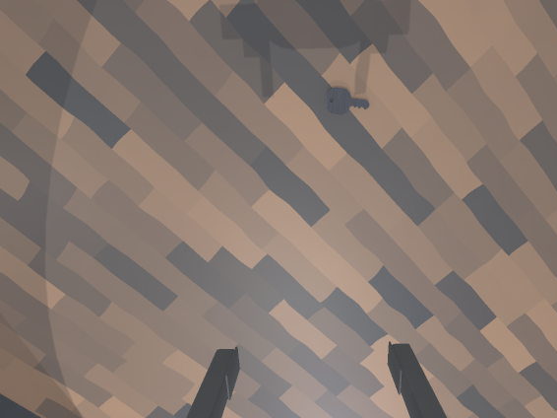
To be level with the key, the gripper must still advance 212mm.
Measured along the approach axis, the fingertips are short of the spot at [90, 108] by 209mm.
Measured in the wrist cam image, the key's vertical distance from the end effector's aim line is 130mm up.
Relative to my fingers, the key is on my right.
